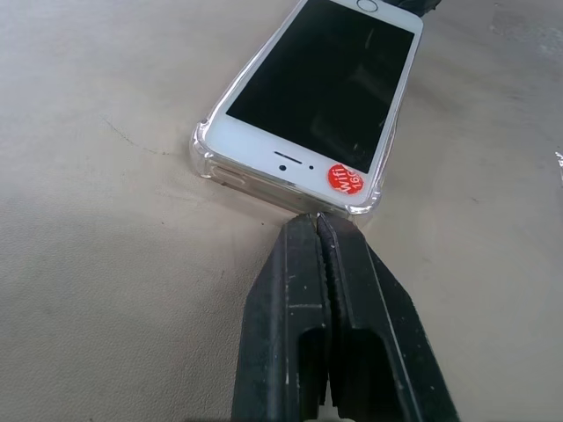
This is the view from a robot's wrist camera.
The point at (446, 326) appears at a camera distance of 3.8 inches.
The point at (126, 251) has a depth from the camera of 3.6 inches.
In camera coordinates, the point at (208, 69) has a depth of 5.2 inches.
In this image, the depth of the point at (84, 13) is roughly 5.4 inches.
From the lens, the point at (435, 251) is about 4.3 inches away.
The point at (542, 40) has a depth from the camera of 8.3 inches.
The distance from the camera to the point at (325, 265) is 2.8 inches.
